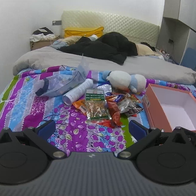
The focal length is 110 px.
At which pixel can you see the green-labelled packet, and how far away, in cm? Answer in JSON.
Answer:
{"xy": [96, 103], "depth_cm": 50.1}

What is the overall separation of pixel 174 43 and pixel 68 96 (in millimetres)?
2411

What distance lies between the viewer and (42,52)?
0.749 metres

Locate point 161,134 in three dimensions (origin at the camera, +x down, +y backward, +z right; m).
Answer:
(0.033, -0.086, 0.057)

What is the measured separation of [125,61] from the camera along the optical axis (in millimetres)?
928

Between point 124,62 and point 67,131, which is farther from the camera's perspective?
point 124,62

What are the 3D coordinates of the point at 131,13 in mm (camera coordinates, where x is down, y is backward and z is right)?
(-1510, -1563, 629)

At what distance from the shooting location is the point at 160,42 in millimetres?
1856

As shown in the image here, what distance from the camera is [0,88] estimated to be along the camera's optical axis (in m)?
0.905

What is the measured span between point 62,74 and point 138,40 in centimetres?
177.3

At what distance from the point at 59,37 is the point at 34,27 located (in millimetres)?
504

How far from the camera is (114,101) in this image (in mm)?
545

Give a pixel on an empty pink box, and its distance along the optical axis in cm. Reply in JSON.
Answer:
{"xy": [150, 110], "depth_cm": 49.5}

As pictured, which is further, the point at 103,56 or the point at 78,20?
the point at 78,20

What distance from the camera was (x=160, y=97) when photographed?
583 millimetres

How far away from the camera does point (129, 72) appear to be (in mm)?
748

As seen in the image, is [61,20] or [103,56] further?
[61,20]

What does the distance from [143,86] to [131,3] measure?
1.852 m

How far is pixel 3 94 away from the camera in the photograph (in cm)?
48.3
